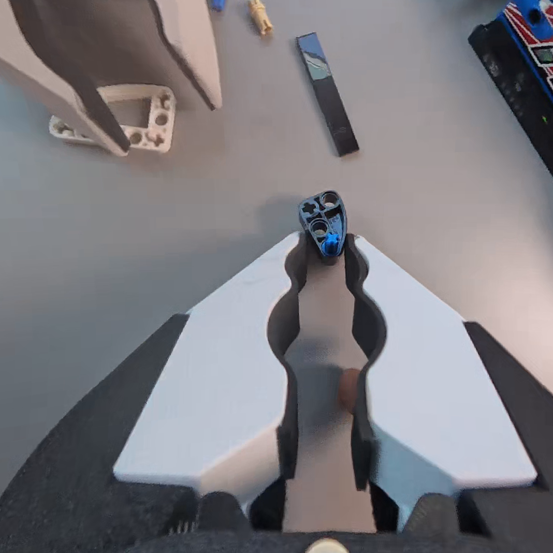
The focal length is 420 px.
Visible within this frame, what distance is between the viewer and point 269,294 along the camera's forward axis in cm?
10.3

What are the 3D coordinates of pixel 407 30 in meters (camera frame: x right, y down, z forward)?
(0.054, -0.098, 0.160)

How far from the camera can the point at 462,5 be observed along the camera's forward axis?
161 millimetres

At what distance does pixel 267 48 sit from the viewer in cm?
16.1

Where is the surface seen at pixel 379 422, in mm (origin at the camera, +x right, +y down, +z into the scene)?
(18, 25, 70)

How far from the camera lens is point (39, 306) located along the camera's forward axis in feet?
0.514

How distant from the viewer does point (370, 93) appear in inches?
6.27

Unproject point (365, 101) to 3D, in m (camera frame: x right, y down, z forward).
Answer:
(0.036, -0.068, 0.159)

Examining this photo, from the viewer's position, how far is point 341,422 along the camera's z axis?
15.2 centimetres

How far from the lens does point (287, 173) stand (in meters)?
0.158

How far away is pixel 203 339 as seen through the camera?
3.59 inches

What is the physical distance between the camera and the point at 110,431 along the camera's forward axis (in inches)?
2.91
